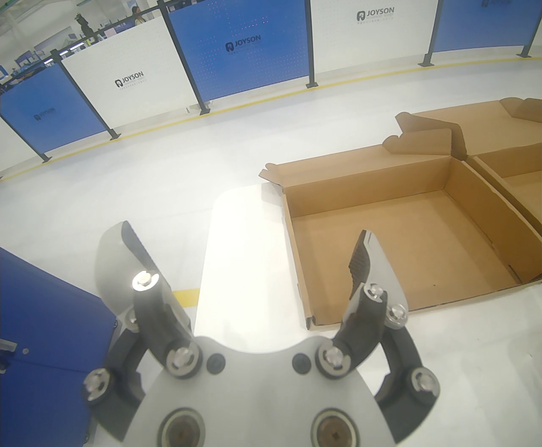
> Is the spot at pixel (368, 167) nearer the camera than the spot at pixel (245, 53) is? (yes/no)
yes
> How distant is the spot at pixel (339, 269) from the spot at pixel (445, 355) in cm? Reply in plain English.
That's roughly 16.2 centimetres.
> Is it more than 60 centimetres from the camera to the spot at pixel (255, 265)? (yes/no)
no
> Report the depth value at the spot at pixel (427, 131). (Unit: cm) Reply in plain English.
It's about 37.6 centimetres away.
